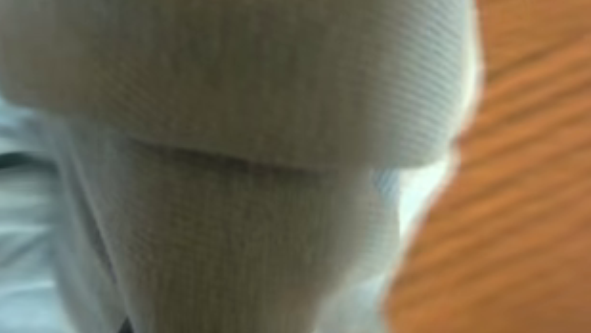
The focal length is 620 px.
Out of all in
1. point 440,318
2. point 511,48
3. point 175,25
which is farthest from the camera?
point 440,318

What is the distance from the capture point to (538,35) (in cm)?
20.8

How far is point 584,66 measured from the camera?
0.22m

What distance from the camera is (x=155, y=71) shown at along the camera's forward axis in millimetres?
67

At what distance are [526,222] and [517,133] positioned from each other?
33 mm

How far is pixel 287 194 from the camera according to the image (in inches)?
2.88

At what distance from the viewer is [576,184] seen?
0.23 meters

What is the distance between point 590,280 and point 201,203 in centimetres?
21.4

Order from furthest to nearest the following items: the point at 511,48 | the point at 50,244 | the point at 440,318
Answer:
1. the point at 440,318
2. the point at 511,48
3. the point at 50,244

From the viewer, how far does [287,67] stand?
0.07 metres

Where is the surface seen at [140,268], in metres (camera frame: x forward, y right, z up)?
(0.072, -0.018, -0.012)

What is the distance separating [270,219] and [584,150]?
186mm

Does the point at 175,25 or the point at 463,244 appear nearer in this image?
the point at 175,25

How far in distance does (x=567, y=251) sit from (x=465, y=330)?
46 millimetres

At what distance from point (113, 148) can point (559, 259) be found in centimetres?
20.6

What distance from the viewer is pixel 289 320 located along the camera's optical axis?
77 millimetres

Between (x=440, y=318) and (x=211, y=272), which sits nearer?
(x=211, y=272)

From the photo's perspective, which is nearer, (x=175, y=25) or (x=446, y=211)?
(x=175, y=25)

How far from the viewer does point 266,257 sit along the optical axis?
0.243 ft

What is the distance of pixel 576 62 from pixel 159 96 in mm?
185

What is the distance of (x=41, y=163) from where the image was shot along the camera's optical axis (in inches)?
5.95

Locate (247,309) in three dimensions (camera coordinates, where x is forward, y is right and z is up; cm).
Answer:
(7.4, -0.6, -1.6)

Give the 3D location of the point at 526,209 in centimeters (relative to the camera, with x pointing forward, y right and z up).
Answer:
(22.7, 7.8, -1.4)
